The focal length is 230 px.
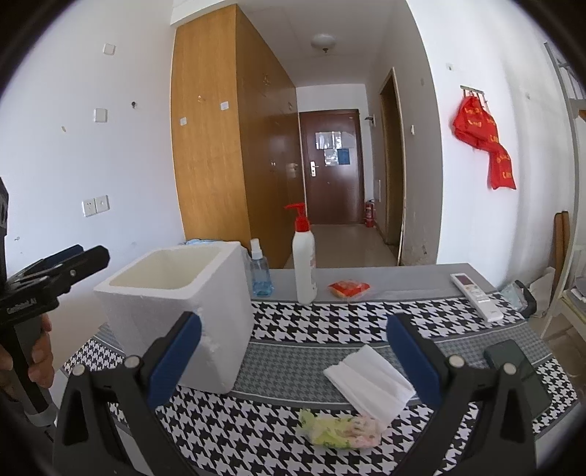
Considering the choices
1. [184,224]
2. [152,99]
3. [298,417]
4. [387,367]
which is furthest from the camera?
[184,224]

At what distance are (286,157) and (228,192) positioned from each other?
1.382 metres

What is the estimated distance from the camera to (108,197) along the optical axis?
919 mm

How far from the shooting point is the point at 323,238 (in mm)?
3269

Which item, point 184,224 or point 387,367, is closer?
point 387,367

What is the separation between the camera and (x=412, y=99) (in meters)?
1.274

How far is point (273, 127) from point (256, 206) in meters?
0.973

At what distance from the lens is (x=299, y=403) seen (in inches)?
9.18

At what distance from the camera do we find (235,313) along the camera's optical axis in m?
0.302

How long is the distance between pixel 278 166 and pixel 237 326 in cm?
216.9

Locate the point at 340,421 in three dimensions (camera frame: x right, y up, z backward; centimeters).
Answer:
(5.1, -18.5, -18.4)

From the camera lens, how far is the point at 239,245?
0.340 metres

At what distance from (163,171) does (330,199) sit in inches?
115.60

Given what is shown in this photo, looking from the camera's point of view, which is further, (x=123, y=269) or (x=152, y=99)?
(x=152, y=99)

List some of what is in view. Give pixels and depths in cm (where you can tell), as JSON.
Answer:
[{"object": "green-and-pink soft packet", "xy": [340, 427], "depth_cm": 17.6}, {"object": "remote", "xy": [475, 297], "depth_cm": 33.9}, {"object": "blue spray bottle", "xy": [259, 271], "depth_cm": 47.8}, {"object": "dark phone", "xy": [533, 387]}, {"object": "white pump bottle", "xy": [304, 264], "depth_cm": 41.9}, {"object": "red packet", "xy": [347, 287], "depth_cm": 45.1}]

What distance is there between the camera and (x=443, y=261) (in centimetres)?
123.6

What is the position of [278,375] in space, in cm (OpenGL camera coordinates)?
(-2.1, -17.8, -28.2)

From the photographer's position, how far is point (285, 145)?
255.3 cm
